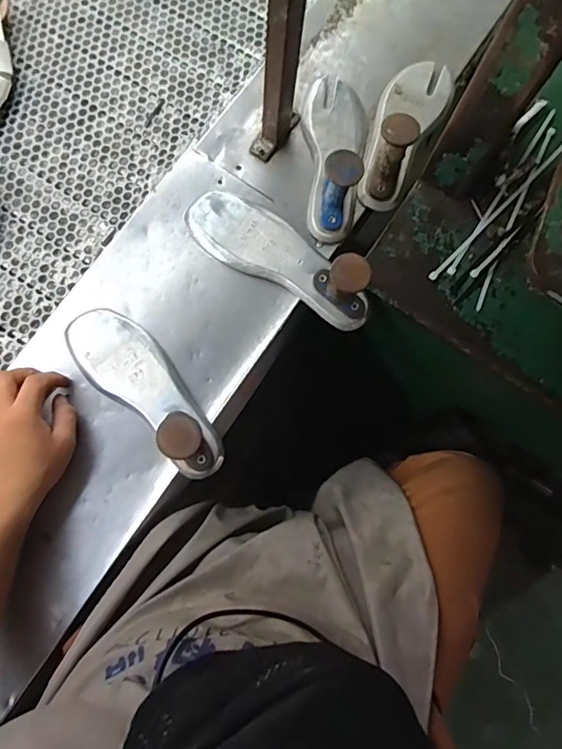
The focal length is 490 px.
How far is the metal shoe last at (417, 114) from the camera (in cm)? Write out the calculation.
Edge pixels: (435, 63), (360, 204)
Actual size ≈ 20.5 cm
Size in the image = √((435 - 360)² + (204 - 63)²) = 160 px
Depth = focal length · actual size / size in the image = 490 · 20.5 / 160 = 62.8 cm
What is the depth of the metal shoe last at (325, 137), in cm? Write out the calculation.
Edge pixels: (328, 75), (339, 242)
Actual size ≈ 21.2 cm
Size in the image = √((339 - 328)² + (242 - 75)²) = 167 px
Depth = focal length · actual size / size in the image = 490 · 21.2 / 167 = 62.2 cm
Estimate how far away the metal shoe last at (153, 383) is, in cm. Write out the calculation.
Edge pixels: (76, 317), (222, 463)
Actual size ≈ 23.4 cm
Size in the image = √((222 - 76)² + (463 - 317)²) = 206 px
Depth = focal length · actual size / size in the image = 490 · 23.4 / 206 = 55.7 cm
